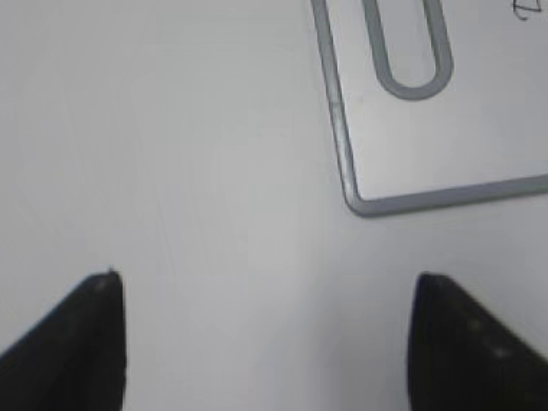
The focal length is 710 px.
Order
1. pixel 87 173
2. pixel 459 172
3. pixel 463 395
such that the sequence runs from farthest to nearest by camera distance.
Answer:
pixel 87 173 → pixel 459 172 → pixel 463 395

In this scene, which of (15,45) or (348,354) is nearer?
(348,354)

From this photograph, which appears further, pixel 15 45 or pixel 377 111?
pixel 15 45

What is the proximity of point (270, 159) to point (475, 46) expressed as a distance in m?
0.12

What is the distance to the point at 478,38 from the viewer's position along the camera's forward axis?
37.2 centimetres

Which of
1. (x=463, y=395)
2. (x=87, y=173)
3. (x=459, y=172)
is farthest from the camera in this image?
(x=87, y=173)

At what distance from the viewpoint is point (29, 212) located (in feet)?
1.29

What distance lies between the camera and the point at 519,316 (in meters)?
0.36

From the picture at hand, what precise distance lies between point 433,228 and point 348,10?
126 millimetres

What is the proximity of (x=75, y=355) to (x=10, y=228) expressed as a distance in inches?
12.80

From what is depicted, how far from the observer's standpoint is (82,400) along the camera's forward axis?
9.8 centimetres

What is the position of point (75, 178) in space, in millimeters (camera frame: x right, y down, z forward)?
(-111, -15, 394)

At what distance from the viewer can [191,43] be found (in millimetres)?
397

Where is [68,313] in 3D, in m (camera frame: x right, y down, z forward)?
(-0.029, 0.015, 0.101)

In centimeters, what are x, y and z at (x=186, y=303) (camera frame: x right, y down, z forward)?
(-4.6, 5.1, 37.8)

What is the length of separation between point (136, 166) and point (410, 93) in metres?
0.15

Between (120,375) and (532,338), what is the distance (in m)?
0.28

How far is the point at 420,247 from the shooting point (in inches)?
14.48

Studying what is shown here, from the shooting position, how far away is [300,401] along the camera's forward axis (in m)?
0.36

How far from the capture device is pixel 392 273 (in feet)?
1.21

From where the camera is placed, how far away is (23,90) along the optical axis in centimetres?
40.5
